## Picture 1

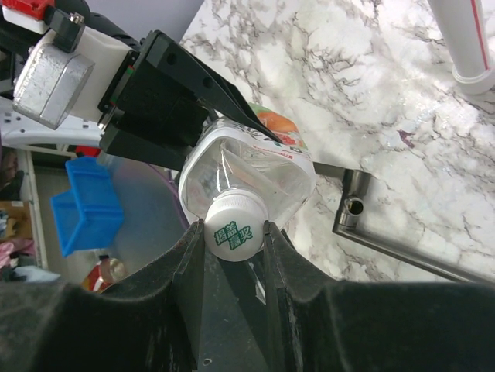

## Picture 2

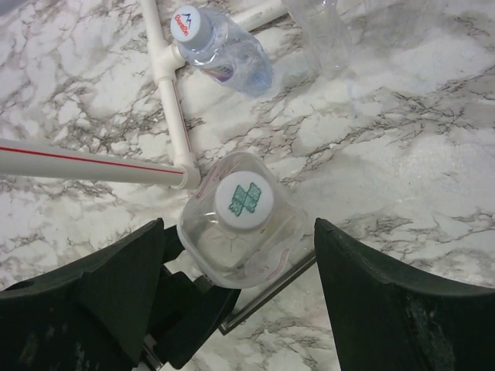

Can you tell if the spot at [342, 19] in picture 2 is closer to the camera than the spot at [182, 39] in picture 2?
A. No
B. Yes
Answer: A. No
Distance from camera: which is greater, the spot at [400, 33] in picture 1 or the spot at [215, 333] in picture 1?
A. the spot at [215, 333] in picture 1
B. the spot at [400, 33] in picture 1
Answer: A. the spot at [215, 333] in picture 1
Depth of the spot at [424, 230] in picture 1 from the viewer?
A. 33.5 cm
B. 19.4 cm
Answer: A. 33.5 cm
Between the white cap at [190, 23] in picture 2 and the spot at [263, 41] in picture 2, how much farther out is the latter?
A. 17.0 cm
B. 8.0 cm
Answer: A. 17.0 cm
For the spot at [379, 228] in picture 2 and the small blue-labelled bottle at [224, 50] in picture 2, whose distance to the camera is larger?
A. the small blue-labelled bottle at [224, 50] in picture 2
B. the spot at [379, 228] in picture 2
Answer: B. the spot at [379, 228] in picture 2
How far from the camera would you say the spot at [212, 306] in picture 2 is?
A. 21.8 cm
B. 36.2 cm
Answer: A. 21.8 cm
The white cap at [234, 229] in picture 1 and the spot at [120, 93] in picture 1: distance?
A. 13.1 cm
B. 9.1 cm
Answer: A. 13.1 cm
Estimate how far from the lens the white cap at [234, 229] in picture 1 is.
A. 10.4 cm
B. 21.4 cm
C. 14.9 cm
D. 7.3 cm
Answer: C. 14.9 cm
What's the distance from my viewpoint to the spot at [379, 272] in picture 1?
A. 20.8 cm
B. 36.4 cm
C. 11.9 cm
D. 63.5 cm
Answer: B. 36.4 cm
